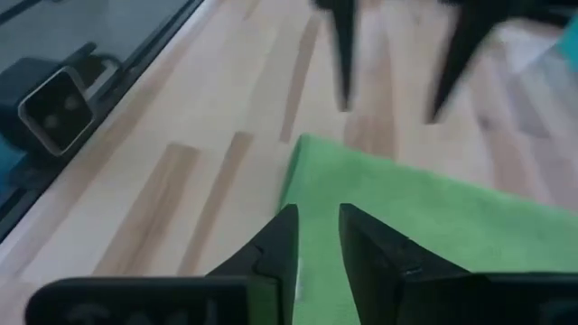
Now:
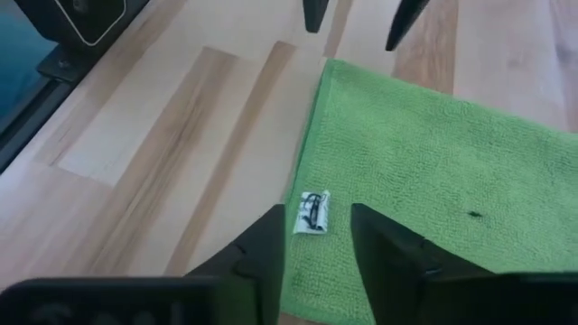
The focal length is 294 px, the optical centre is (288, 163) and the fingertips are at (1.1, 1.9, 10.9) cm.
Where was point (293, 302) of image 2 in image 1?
out of view
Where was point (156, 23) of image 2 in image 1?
[121, 127]
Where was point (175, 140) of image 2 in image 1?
[143, 237]
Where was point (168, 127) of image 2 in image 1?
[136, 226]
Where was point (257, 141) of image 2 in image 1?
[222, 228]
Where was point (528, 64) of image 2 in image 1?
[456, 134]
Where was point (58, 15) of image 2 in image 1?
[26, 132]
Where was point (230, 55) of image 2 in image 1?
[194, 148]
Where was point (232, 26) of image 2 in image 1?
[194, 122]
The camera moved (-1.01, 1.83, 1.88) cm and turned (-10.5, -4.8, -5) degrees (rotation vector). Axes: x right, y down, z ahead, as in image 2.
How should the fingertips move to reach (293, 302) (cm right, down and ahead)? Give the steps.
Match in image 1: out of view, so can't triangulate
Depth ≈ 14.1 cm
Right of the camera = (x − centre x) × depth / focal length = (293 − 288) × 14.1 / 294 = 0.2 cm
Down from the camera = (y − centre y) × depth / focal length = (302 − 163) × 14.1 / 294 = 6.7 cm
Offset = (right, down, depth) − fingertips = (0.2, 6.7, 14.1) − (1.1, 1.9, 10.9) = (-0.9, 4.8, 3.2) cm
Would the fingertips close on that exact spot? no
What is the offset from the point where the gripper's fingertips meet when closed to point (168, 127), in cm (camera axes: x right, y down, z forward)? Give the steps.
Match in image 1: (136, 226)
Lens distortion: small
With the camera's turn undone = (136, 226) rotated by (10.5, 4.8, 5) degrees = (166, 158)
Parallax in y = 158 − 127 = 31 px
Pixels from centre = 158 − 163 = -5 px
Depth = (focal length × move down − pixels from centre × move ahead) / parallax = (294 × 1.83 − (-5) × 1.88) / 31 = (538.02 − (-9.4)) / 31 = 547.42 / 31 = 17.7 cm
Right of the camera = (x − centre x) × depth / focal length = (168 − 288) × 17.7 / 294 = -7.2 cm
Down from the camera = (y − centre y) × depth / focal length = (127 − 163) × 17.7 / 294 = -2.2 cm
Offset = (right, down, depth) − fingertips = (-7.2, -2.2, 17.7) − (1.1, 1.9, 10.9) = (-8.3, -4.1, 6.8) cm
Would the fingertips close on that exact spot? no
